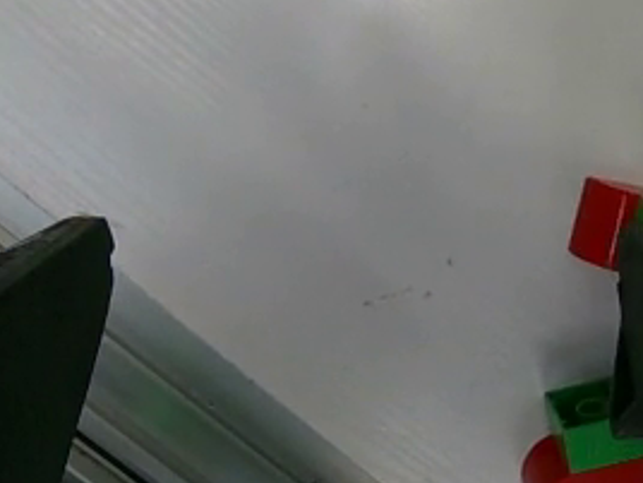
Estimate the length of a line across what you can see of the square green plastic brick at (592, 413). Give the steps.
Physical span ≈ 3.5 cm
Endpoints: (583, 382), (607, 465)
Span in the image = √((607 − 583)² + (465 − 382)²) = 86 px
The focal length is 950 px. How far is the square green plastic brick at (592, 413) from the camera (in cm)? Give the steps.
Depth = focal length × physical span / span in the image = 950 × 3.5 / 86 = 38.7 cm
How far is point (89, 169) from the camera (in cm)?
35.7
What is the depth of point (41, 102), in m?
0.351
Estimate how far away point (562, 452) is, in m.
0.368
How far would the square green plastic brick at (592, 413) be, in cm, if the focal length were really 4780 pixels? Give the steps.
Depth = focal length × physical span / span in the image = 4780 × 3.5 / 86 = 194.5 cm
